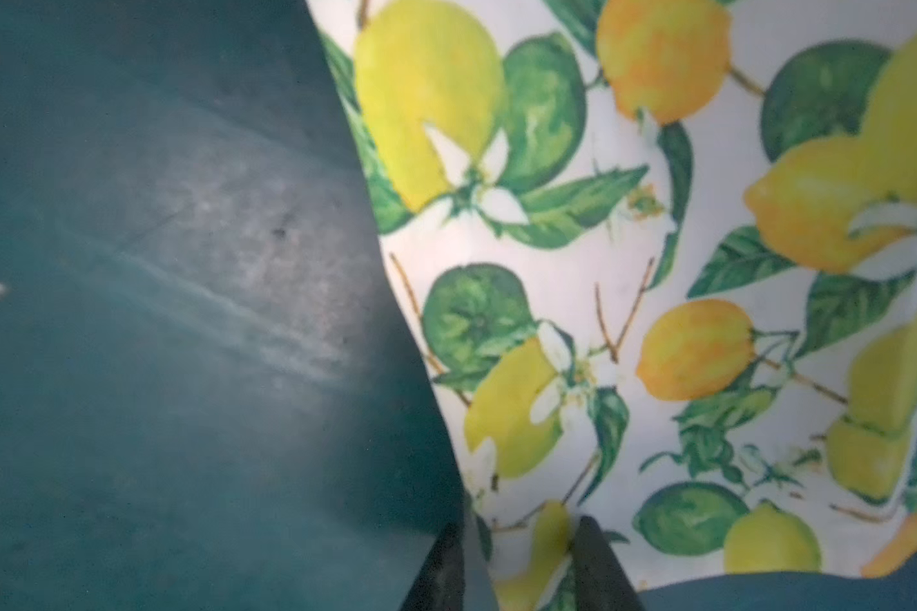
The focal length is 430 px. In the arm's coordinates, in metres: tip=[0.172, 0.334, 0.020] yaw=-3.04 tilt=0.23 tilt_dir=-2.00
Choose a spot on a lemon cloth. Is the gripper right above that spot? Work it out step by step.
Lemon cloth: pixel (746, 178)
Where the gripper would land: (528, 564)
Gap right in the image ≈ 0.039 m
Gap up in the image ≈ 0.076 m
Image right, in the arm's axes = (cos(yaw), sin(yaw)) = (cos(-3.04), sin(-3.04)) = (-0.995, -0.101)
Image up, in the arm's axes = (-sin(yaw), cos(yaw)) = (0.101, -0.995)
Move = gap right * image right + gap up * image up = 0.039 * (-0.995, -0.101) + 0.076 * (0.101, -0.995) = (-0.031, -0.080) m
Goal = tip + move = (0.172, 0.334) + (-0.031, -0.080) = (0.141, 0.254) m
Length of the move = sqrt((-0.031)^2 + (-0.080)^2) = 0.086 m
Lined up (within 0.02 m)? 0.086 >= 0.02, so no
